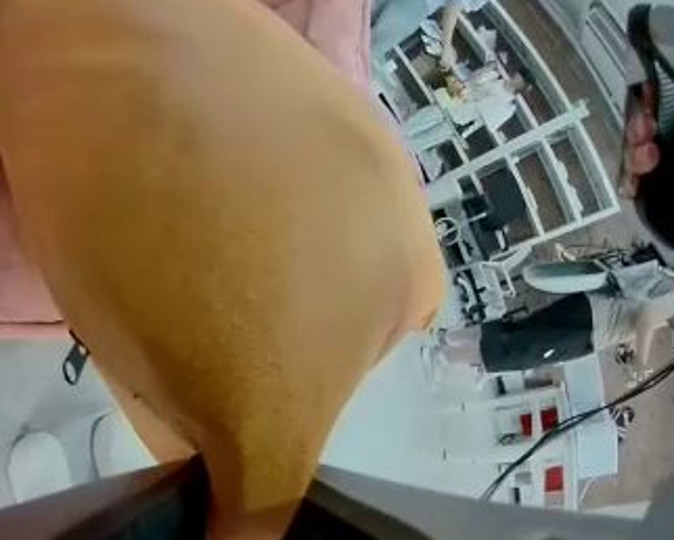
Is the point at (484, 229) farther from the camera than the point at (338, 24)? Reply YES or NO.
YES.

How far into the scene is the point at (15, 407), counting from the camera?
Approximately 0.361 metres.

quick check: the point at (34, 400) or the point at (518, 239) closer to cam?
It's the point at (34, 400).

